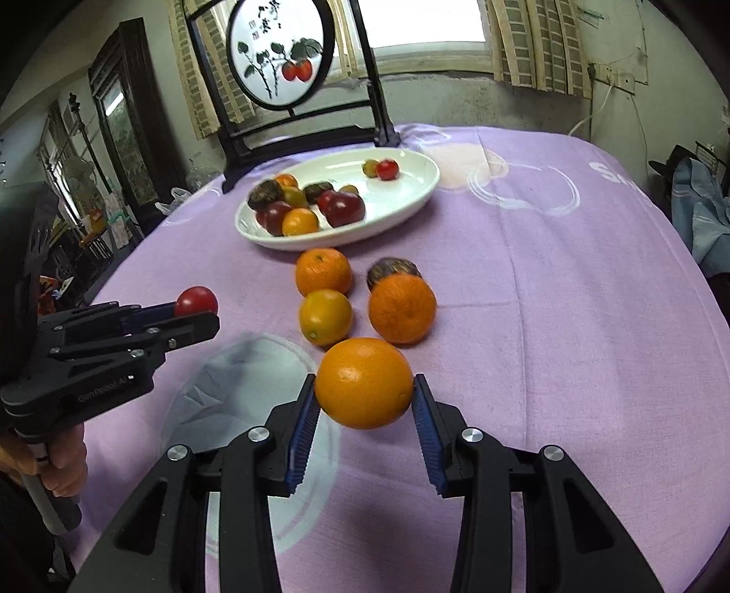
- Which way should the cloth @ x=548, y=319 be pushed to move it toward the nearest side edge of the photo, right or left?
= right
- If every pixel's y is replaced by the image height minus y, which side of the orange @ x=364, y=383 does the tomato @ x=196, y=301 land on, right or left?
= left
